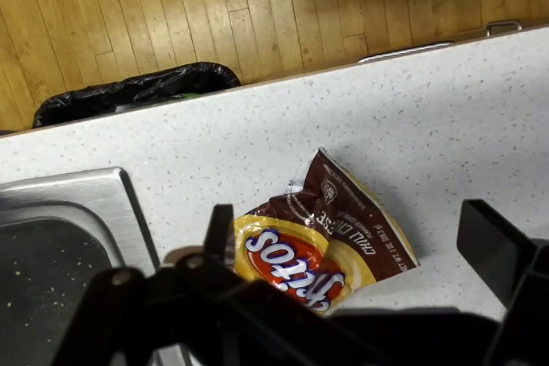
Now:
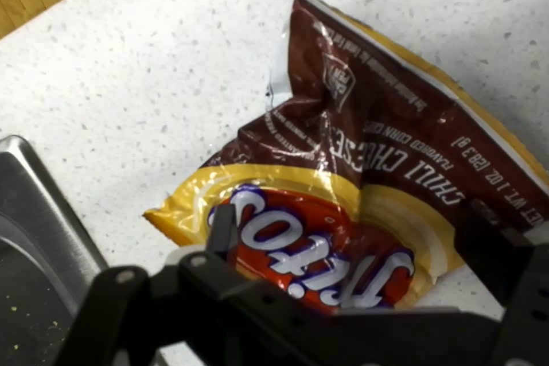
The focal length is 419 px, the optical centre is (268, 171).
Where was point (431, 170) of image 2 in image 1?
[361, 236]
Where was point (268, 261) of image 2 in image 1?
[270, 269]
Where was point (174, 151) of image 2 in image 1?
[222, 197]
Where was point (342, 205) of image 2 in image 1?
[317, 247]
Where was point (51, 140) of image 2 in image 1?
[143, 175]
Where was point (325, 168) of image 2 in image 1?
[312, 227]
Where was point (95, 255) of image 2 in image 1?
[151, 248]
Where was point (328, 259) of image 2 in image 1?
[305, 272]
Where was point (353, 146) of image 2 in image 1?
[330, 222]
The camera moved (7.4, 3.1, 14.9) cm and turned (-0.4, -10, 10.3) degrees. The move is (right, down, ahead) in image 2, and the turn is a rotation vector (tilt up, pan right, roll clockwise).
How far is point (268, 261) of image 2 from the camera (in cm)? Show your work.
Same point in image 1: (270, 269)
Lens distortion: small
Corrected for the turn = (270, 269) rotated by (0.4, 10, -10.3) degrees = (361, 259)
Parallax in x = 361 - 268 = 93 px
Pixels from centre = 361 - 268 = 93 px
Depth = (focal length * move right - pixels from centre * move ahead) / parallax = (419 * 7.4 - 93 * 14.9) / 93 = (3100.6 - 1385.7) / 93 = 1714.9 / 93 = 18.4 cm
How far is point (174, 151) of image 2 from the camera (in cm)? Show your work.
Same point in image 1: (222, 197)
Lens distortion: small
Corrected for the turn = (222, 197) rotated by (0.4, 10, -10.3) degrees = (300, 195)
Parallax in x = 300 - 174 = 126 px
Pixels from centre = 300 - 268 = 32 px
Depth = (focal length * move right - pixels from centre * move ahead) / parallax = (419 * 7.4 - 32 * 14.9) / 126 = (3100.6 - 476.8) / 126 = 2623.8 / 126 = 20.8 cm
